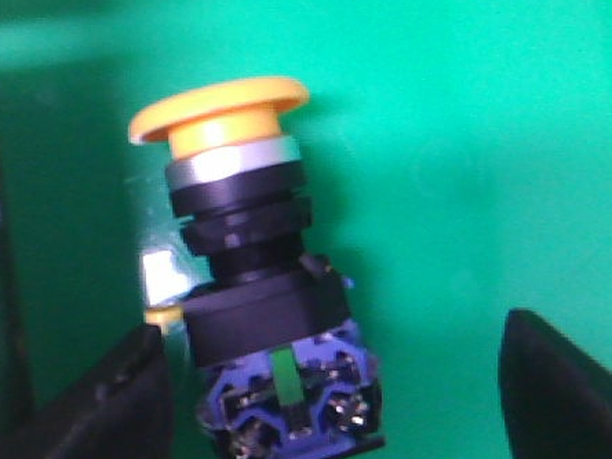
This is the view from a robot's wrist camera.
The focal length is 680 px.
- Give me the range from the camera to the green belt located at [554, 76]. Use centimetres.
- Maybe 17.3 cm.
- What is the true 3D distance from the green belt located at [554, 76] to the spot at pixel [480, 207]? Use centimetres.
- Straight line: 4.0 cm.
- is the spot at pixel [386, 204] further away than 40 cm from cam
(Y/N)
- N
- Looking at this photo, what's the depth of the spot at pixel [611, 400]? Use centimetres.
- Around 8.4 cm.
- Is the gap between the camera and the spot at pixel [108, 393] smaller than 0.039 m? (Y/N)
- N
